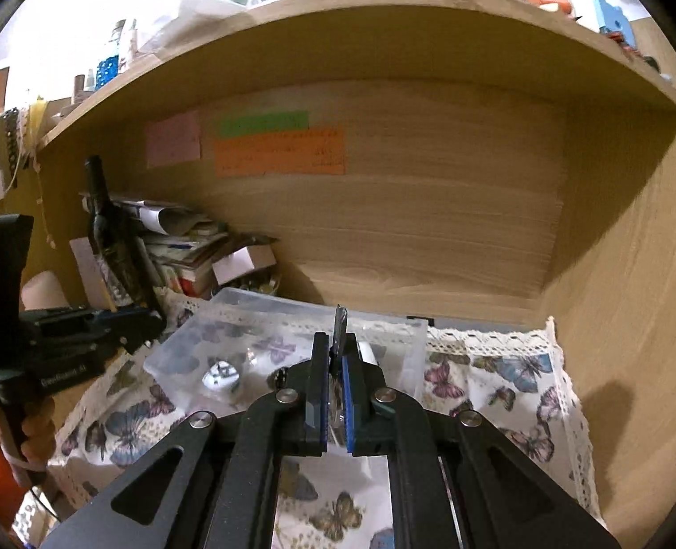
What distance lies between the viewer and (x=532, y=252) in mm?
325

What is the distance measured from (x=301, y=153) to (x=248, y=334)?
0.263m

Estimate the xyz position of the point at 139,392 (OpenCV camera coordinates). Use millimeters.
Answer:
(-250, 150, 256)

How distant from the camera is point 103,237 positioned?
0.270 metres

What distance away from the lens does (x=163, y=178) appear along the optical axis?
0.414 metres

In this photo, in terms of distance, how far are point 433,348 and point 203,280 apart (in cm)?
34.1

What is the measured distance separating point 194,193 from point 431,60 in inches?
16.23

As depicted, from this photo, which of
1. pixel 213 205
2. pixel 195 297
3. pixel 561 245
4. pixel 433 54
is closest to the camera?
pixel 433 54

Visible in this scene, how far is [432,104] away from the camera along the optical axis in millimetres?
273

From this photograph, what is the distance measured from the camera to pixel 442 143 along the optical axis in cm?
29.6

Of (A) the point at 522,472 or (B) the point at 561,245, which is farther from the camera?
(B) the point at 561,245

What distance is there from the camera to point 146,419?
225 millimetres

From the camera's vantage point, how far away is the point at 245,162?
370 mm

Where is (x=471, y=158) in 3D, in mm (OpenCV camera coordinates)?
(169, -146, 294)

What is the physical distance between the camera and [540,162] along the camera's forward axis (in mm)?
263

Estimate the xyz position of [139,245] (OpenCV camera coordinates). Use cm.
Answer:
(-28.6, -4.2, 32.0)

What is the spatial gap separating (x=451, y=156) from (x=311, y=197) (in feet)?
0.653

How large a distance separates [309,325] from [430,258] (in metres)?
0.195

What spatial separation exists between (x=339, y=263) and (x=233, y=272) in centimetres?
15.8

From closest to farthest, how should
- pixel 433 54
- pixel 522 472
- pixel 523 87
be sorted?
pixel 522 472, pixel 433 54, pixel 523 87

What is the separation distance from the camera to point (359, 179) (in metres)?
0.348

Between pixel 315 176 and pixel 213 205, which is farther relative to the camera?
pixel 213 205

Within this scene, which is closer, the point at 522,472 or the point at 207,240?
the point at 522,472
